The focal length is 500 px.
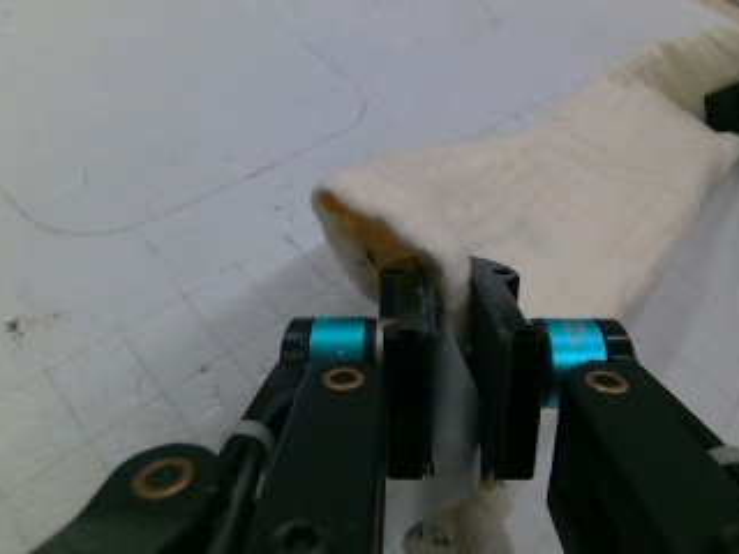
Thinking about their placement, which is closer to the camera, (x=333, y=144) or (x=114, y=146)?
(x=114, y=146)

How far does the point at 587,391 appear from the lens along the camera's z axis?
67 mm

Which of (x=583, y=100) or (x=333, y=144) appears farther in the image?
(x=583, y=100)

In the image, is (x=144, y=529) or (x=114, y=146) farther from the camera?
(x=114, y=146)

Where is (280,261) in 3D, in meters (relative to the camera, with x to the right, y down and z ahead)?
(-0.030, -0.005, 0.171)

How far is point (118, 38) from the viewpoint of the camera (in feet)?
0.756

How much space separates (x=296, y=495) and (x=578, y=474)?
1.60 inches

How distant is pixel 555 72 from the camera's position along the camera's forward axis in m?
0.279

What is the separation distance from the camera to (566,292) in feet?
0.529

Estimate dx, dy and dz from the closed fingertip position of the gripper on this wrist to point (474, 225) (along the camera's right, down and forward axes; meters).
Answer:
(0.022, -0.026, 0.062)

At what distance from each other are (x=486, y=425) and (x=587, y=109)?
0.194m

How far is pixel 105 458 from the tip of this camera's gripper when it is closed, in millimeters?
91

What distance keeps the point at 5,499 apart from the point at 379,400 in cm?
10.6

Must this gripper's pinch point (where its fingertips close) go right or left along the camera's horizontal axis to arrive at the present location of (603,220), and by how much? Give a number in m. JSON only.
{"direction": "right", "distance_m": 0.072}

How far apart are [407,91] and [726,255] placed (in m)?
0.163

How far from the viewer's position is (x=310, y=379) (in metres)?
0.072

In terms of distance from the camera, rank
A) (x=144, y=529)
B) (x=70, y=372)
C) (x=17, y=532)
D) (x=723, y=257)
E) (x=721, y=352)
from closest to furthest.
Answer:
(x=144, y=529) < (x=17, y=532) < (x=70, y=372) < (x=721, y=352) < (x=723, y=257)

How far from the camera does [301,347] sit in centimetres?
8.5

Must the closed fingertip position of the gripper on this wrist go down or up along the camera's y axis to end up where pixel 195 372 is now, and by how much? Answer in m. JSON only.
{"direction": "down", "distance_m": 0.020}

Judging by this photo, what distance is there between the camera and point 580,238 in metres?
0.175

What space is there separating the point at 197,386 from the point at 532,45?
0.883 feet

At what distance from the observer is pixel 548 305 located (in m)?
0.158

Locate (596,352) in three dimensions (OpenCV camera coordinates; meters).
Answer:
(0.037, 0.012, 0.079)

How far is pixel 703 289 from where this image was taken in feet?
0.637

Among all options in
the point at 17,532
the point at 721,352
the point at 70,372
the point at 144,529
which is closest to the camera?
the point at 144,529

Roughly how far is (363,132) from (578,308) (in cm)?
11.7

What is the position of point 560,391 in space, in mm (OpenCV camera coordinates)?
(31, 18, 79)
